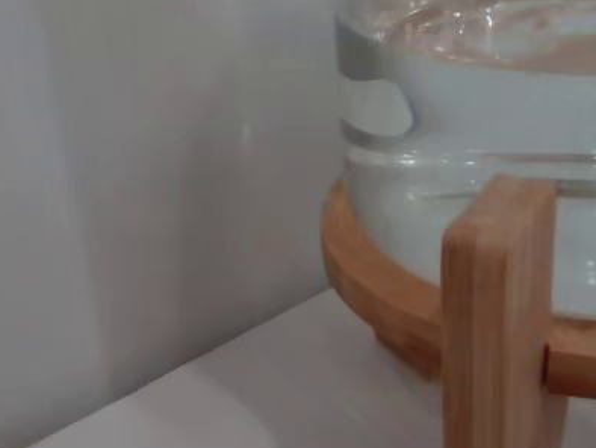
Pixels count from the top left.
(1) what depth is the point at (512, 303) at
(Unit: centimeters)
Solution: 18.4 cm.
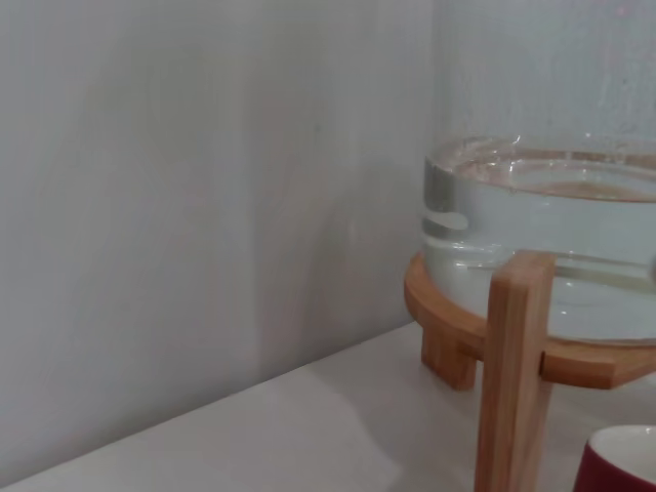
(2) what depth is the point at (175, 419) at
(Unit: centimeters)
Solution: 37.6 cm.
